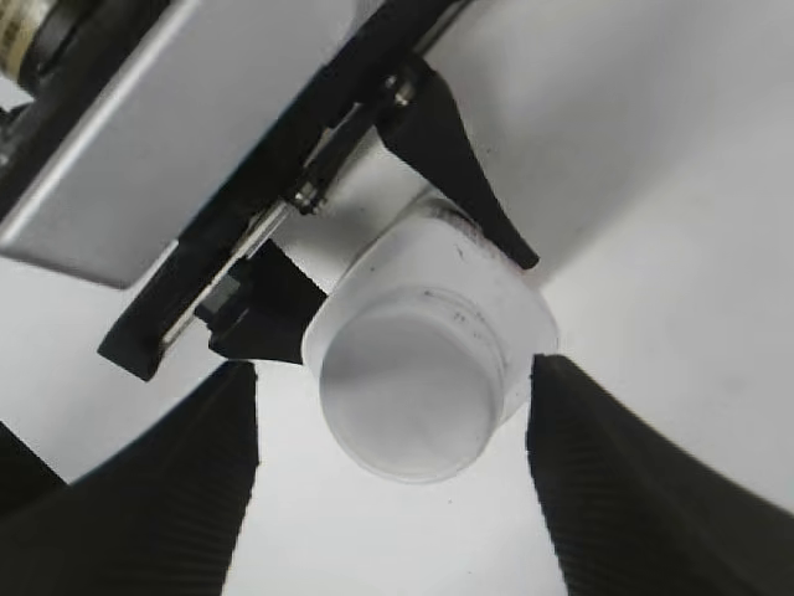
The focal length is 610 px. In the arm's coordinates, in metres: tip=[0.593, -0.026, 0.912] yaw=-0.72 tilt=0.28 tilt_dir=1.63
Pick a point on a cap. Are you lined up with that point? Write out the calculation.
Cap: at (414, 386)
Where the gripper would land: (399, 392)
Offset right in the picture: about 0.003 m
Offset up in the picture: about 0.001 m
Picture right, in the arm's axes = (cos(yaw), sin(yaw)) = (cos(-0.72), sin(-0.72)) = (0.752, -0.659)
Picture up, in the arm's axes = (-sin(yaw), cos(yaw)) = (0.659, 0.752)
Move = offset right * picture right + offset up * picture up = 0.003 * (0.752, -0.659) + 0.001 * (0.659, 0.752) = (0.003, -0.001) m
Goal = tip + move = (0.593, -0.026) + (0.003, -0.001) = (0.596, -0.027) m
Distance to move = sqrt(0.003^2 + (-0.001)^2) = 0.003 m
Lined up (within 0.02 m)? 0.003 < 0.02, so yes
